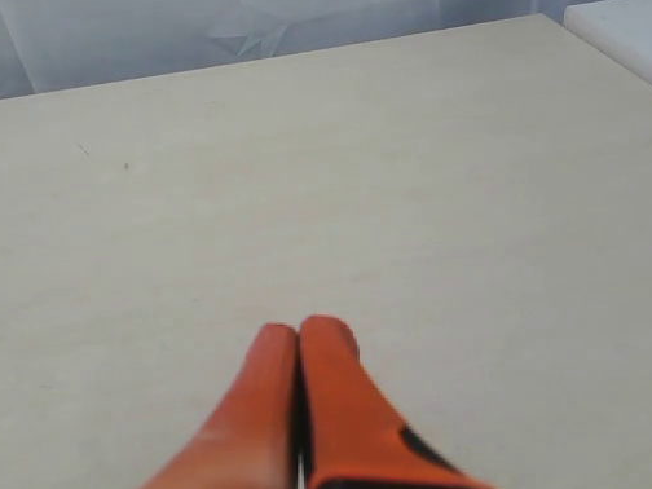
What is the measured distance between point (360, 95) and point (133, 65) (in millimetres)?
289

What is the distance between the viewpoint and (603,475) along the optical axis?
29.3cm

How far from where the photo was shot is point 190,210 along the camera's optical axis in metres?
0.47

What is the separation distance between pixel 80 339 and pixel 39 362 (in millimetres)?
25

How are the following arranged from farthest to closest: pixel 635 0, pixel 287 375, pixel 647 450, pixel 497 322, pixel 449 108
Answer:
pixel 635 0
pixel 449 108
pixel 497 322
pixel 647 450
pixel 287 375

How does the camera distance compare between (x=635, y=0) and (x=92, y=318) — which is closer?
(x=92, y=318)

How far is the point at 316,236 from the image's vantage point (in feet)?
1.42

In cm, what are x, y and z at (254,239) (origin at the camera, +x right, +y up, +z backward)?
(-4.9, 0.3, -43.4)

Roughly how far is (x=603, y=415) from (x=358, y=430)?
271 millimetres

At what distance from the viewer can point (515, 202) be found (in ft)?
1.46

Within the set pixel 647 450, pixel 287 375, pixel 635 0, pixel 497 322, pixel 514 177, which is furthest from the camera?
pixel 635 0

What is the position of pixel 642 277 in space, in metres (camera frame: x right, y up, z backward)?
(0.183, -0.018, -0.384)

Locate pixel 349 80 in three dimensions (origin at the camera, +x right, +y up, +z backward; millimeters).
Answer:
(24, 160, -615)

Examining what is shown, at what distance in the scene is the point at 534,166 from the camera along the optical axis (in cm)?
47.9

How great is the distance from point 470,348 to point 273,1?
1.624ft

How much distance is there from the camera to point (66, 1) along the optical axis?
0.66 m

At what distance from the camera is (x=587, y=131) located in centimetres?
51.2

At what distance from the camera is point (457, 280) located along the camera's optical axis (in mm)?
392

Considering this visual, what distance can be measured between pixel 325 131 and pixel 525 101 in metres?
0.18

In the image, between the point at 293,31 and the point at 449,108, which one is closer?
the point at 449,108

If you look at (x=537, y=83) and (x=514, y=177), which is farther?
(x=537, y=83)

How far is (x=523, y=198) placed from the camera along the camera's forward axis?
1.474 feet

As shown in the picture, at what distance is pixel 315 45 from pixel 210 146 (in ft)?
0.88
